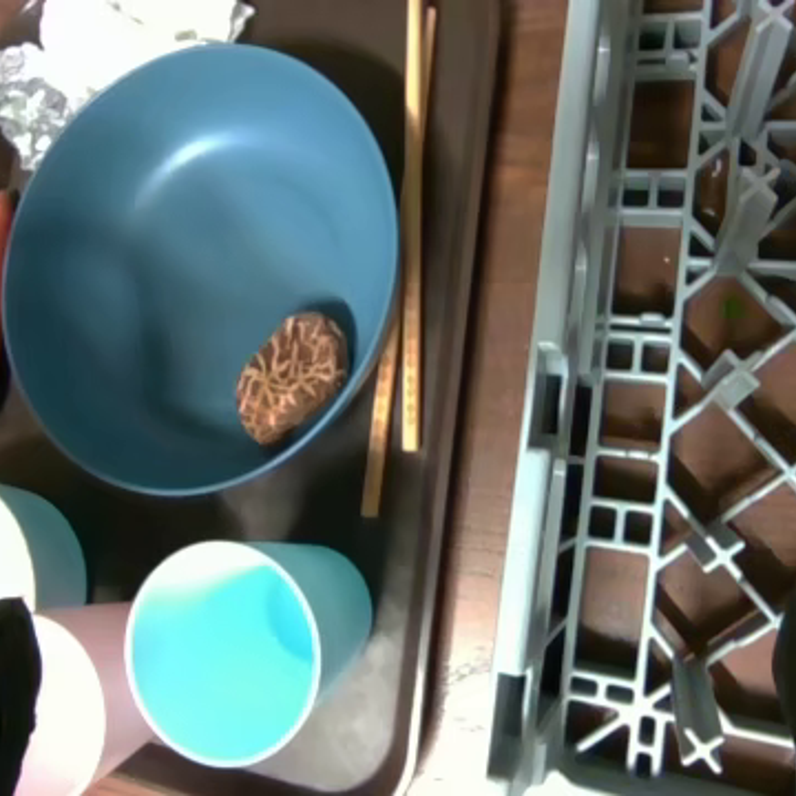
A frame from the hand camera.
- Tool tip moves 0.52m along its heading. Still short of the blue plate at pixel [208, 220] afterwards?
- no
- Determine the left-right offset of the light-blue cup at pixel [253, 611] from the fingertips. I need it in metres. Roughly is fine. Tell me briefly.
- 0.07m left, approximately.
- Is the light-blue cup at pixel [253, 611] still farther away than 0.43m along the line the tool tip is pointing?
- no
- Figure out whether the blue plate lies left or right of the hand. Tell me briefly.
- Left, no doubt.
